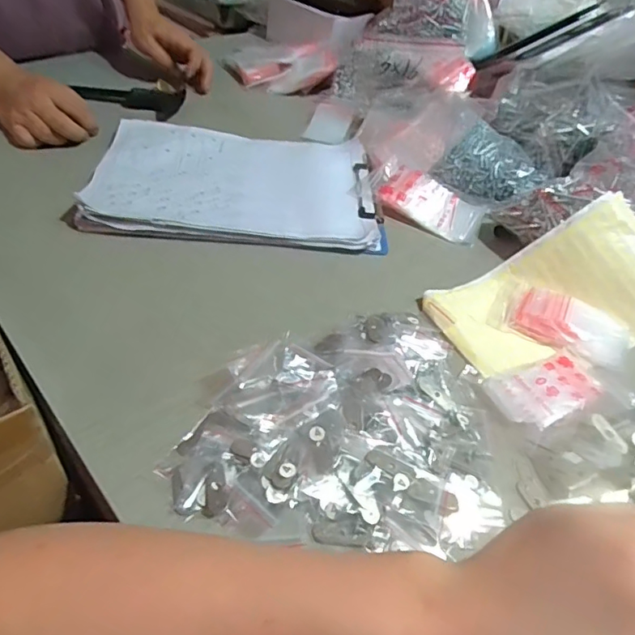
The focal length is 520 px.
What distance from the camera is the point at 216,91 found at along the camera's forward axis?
74.1 centimetres

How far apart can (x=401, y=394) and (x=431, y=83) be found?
17.93 inches

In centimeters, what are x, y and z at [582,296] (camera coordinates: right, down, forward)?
(24.6, -2.0, 48.6)

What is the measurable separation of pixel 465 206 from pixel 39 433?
17.69 inches

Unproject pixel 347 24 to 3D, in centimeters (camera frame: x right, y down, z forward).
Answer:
(4.7, -46.2, 83.0)

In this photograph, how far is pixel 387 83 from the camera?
27.27 inches

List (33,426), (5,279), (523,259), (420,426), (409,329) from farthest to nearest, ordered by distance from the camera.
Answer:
1. (5,279)
2. (523,259)
3. (409,329)
4. (420,426)
5. (33,426)

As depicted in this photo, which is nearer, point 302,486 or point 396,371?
point 302,486

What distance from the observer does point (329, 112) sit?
714 millimetres

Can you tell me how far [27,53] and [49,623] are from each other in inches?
28.79

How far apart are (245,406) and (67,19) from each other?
66.9 cm

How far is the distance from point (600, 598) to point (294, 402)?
20.8cm

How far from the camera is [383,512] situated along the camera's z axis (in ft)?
1.050

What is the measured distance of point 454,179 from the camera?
1.935 ft

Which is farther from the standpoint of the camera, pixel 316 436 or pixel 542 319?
pixel 542 319

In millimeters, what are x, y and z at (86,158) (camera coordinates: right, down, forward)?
(-268, -184, 607)

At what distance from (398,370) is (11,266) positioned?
0.444 metres

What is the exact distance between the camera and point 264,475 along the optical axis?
0.323m

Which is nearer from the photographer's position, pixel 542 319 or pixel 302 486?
pixel 302 486

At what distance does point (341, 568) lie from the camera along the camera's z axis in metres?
0.243

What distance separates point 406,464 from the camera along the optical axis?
339 mm

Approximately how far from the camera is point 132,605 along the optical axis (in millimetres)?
229

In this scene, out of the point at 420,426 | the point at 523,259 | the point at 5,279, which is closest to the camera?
the point at 420,426
